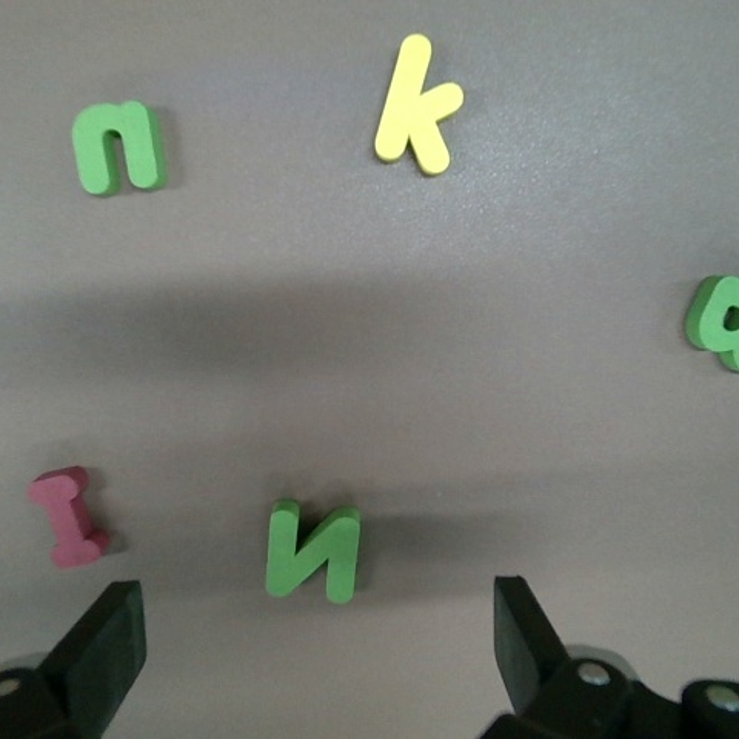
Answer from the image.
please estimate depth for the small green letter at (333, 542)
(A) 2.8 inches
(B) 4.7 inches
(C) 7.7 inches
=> C
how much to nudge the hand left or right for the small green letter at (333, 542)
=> 0.1 inches to the right
